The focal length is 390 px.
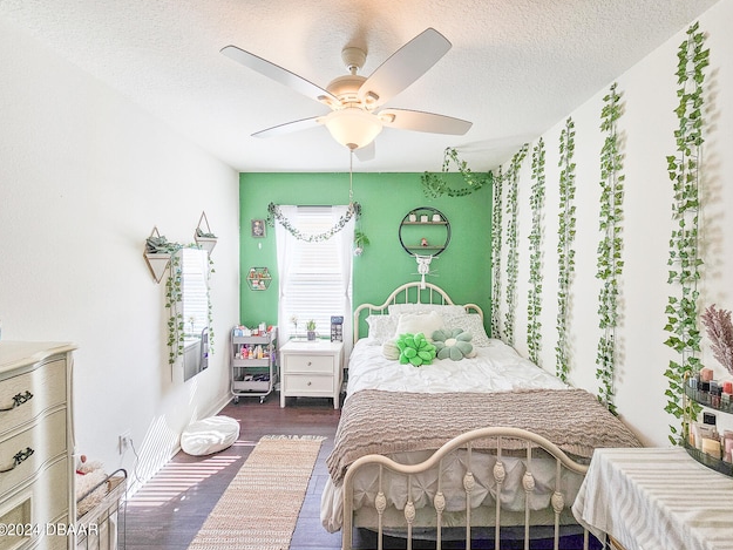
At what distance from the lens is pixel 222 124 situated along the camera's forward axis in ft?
9.47

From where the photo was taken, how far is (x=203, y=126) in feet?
9.57

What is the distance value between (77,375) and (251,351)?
2.20m

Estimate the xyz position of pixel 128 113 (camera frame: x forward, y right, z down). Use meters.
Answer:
(2.45, -1.49, -1.01)

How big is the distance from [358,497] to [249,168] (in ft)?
11.5

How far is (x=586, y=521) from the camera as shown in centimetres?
154

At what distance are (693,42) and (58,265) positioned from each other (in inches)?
120

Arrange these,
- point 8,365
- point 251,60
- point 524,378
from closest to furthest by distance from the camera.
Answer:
point 8,365
point 251,60
point 524,378

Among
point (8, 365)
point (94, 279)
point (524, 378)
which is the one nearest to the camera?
point (8, 365)

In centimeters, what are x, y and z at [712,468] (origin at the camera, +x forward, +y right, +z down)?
(135, 120, 67)

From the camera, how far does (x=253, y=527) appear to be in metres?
2.21

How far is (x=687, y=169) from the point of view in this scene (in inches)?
66.2

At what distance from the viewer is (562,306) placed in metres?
2.77

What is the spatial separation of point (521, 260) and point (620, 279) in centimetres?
145

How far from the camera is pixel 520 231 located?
360 cm

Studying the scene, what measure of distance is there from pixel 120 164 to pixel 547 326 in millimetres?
3162

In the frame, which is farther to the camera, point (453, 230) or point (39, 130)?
point (453, 230)

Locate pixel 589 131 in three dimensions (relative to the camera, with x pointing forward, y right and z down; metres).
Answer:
(2.45, 1.40, -0.90)

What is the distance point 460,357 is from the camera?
3.27 m

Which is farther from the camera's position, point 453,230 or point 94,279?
point 453,230

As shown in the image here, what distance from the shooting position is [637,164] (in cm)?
201

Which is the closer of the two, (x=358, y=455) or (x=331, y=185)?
(x=358, y=455)

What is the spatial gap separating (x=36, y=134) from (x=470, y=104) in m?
2.34
